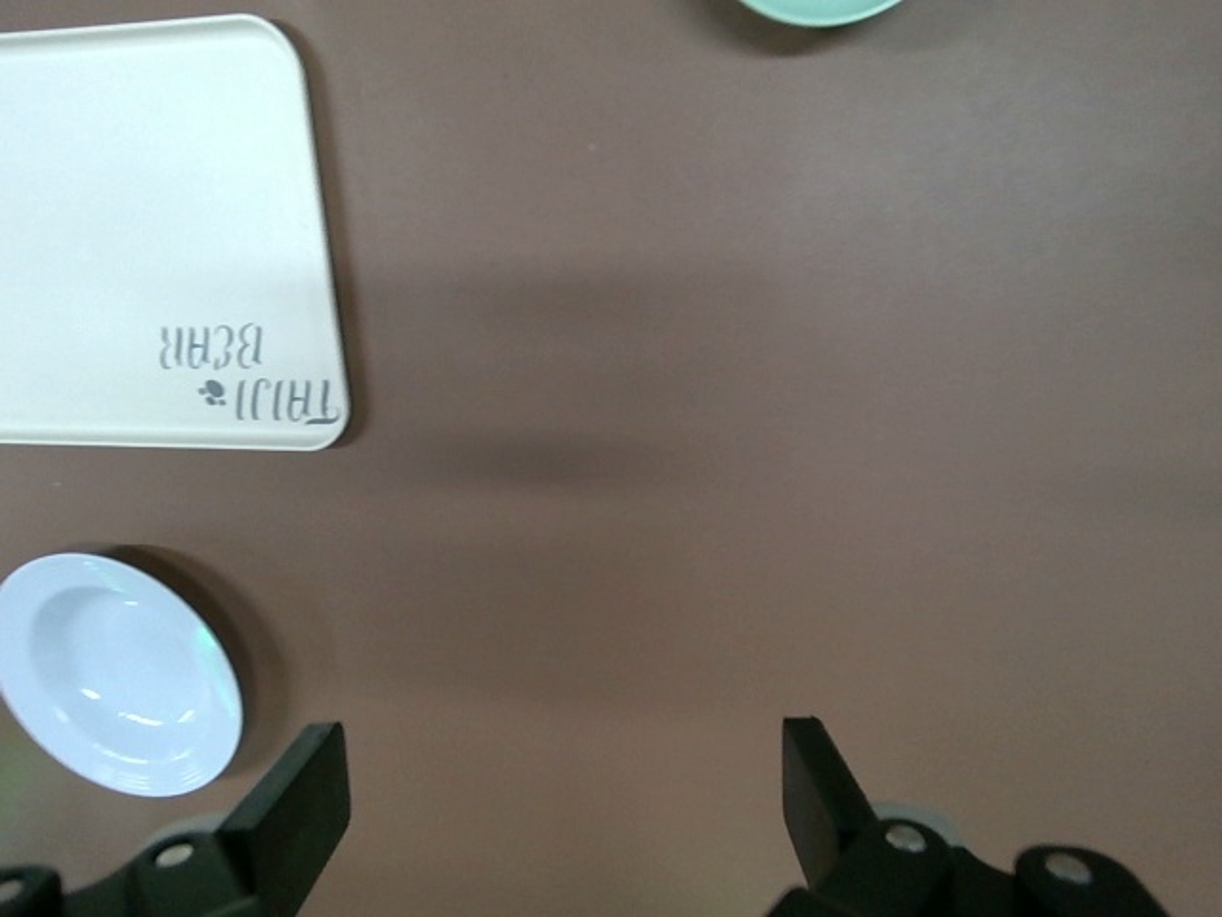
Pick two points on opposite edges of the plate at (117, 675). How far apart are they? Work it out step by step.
Real span ≈ 21.8 cm
Opposite edges: (13, 573), (215, 776)
Apparent span = √((215 - 13)² + (776 - 573)²) = 286 px
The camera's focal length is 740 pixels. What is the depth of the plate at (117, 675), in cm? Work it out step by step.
Depth = focal length × real span / apparent span = 740 × 21.8 / 286 = 56.4 cm
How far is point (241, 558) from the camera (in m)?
0.556
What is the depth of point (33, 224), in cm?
50.0
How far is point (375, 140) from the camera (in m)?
0.443
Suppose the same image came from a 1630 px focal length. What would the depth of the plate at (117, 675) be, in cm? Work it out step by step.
Depth = focal length × real span / apparent span = 1630 × 21.8 / 286 = 124.2 cm
